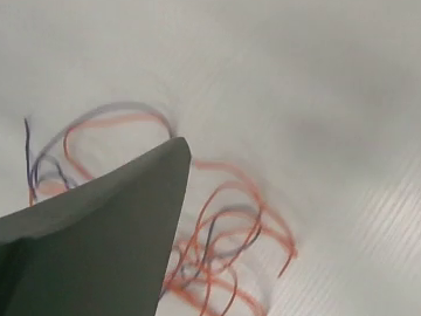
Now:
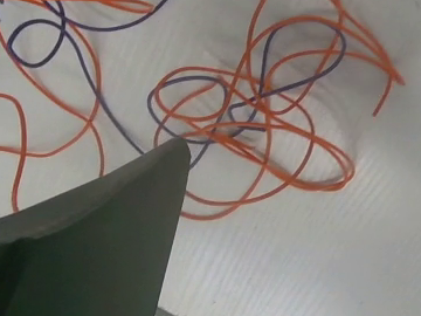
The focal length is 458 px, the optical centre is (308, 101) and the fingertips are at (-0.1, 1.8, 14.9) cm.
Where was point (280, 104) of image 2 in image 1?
[217, 266]
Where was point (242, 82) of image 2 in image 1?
[192, 249]
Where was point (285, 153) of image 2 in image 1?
[216, 299]
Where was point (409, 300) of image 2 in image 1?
out of view
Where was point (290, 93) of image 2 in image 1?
[224, 258]
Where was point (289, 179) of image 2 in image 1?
out of view
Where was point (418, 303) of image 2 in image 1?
out of view
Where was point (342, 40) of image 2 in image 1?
[261, 223]
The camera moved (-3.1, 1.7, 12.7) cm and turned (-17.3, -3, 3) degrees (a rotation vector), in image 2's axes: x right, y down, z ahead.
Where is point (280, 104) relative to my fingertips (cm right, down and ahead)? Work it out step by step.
In image 1: (217, 266)
Lens distortion: small
Without the rotation = (217, 266) rotated by (17.3, 3, -3) degrees = (251, 124)
Parallax in x = 251 - 280 = -29 px
Pixels from centre = 251 - 308 = -57 px
Depth = (focal length * move right - pixels from centre * move ahead) / parallax = (458 * (-3.1) - (-57) * 12.7) / (-29) = (-1419.8 - (-723.9)) / (-29) = -695.9 / (-29) = 24.0 cm
Right of the camera = (x - centre x) * depth / focal length = (280 - 308) * 24.0 / 458 = -1.5 cm
Down from the camera = (y - centre y) * depth / focal length = (104 - 101) * 24.0 / 458 = 0.2 cm
From the fingertips = (right, down, depth) - fingertips = (-1.5, 0.2, 24.0) - (-0.1, 1.8, 14.9) = (-1.4, -1.6, 9.1) cm
If I closed now, would that point be between the fingertips? no
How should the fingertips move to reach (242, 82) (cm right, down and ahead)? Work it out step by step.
In image 1: (192, 249)
Lens distortion: small, but the shift is too small to rely on once the turn is undone
Depth ≈ 23.0 cm
Right of the camera = (x - centre x) * depth / focal length = (242 - 308) * 23.0 / 458 = -3.3 cm
Down from the camera = (y - centre y) * depth / focal length = (82 - 101) * 23.0 / 458 = -1.0 cm
From the fingertips = (right, down, depth) - fingertips = (-3.3, -1.0, 23.0) - (-0.1, 1.8, 14.9) = (-3.2, -2.8, 8.1) cm
If I closed now, would that point be between the fingertips? no
